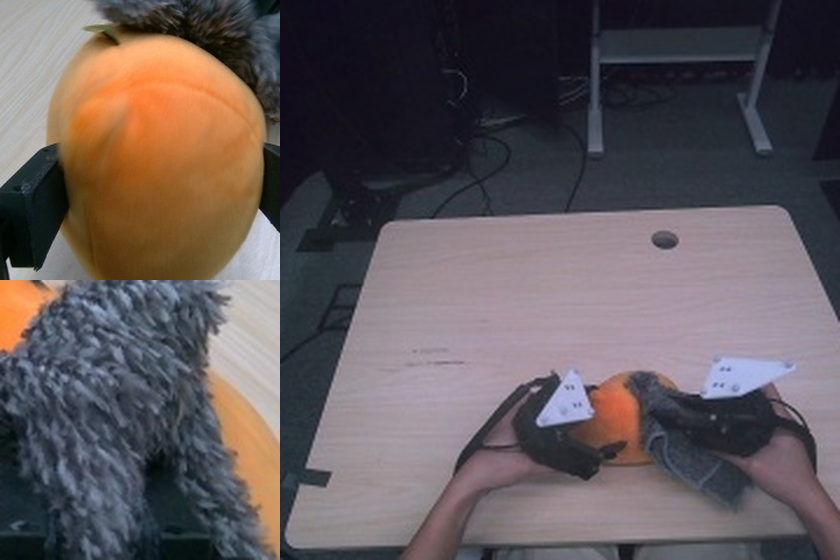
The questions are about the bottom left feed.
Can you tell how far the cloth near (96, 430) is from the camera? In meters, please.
It's about 0.080m away.

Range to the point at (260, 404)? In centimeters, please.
It's 28.1cm away.

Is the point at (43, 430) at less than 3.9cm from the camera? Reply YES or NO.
NO

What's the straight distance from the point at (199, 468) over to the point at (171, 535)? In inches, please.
About 1.1in.

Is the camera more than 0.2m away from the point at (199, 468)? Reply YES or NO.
NO

